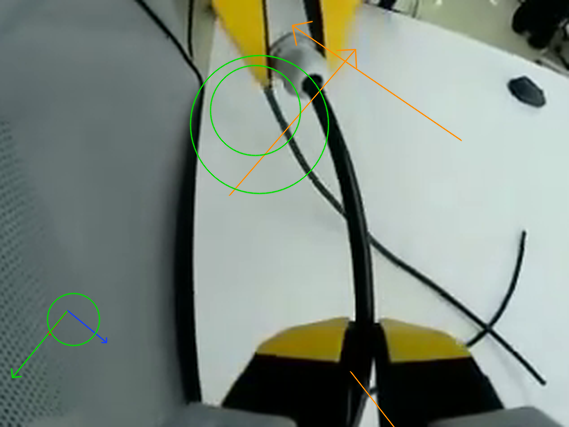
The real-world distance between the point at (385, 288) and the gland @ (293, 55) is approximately 28cm.
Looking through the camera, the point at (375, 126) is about 47cm away.
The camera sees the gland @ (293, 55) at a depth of 14cm.
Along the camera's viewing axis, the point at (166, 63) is 33cm out.
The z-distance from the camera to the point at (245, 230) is 36cm.
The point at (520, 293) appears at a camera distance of 40cm.
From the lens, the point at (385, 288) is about 37cm away.
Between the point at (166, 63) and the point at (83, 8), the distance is 13cm.
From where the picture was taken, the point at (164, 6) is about 31cm away.
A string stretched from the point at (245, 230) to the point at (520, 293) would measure 34cm.
